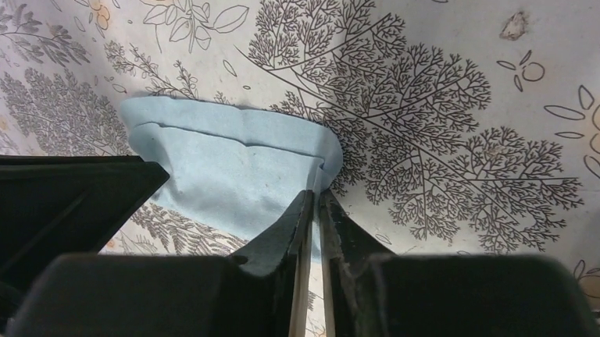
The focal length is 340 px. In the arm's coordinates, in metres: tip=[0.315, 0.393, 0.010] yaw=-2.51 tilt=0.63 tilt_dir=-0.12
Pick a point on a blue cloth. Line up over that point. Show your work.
Blue cloth: at (241, 157)
Going straight down, the gripper lands at: (319, 191)
Error right in the image ≈ -0.041 m
Error up in the image ≈ 0.009 m
Image right, in the arm's axes = (cos(yaw), sin(yaw)) = (cos(-2.51), sin(-2.51)) = (-0.807, -0.590)
Image up, in the arm's axes = (-sin(yaw), cos(yaw)) = (0.590, -0.807)
Move = error right · image right + error up · image up = -0.041 · (-0.807, -0.590) + 0.009 · (0.590, -0.807) = (0.038, 0.017) m
Goal = tip + move = (0.315, 0.393) + (0.038, 0.017) = (0.353, 0.410) m
Distance to move = √(0.038² + 0.017²) = 0.042 m
Lined up to begin with (within 0.02 m)? 0.042 ≥ 0.02, so no
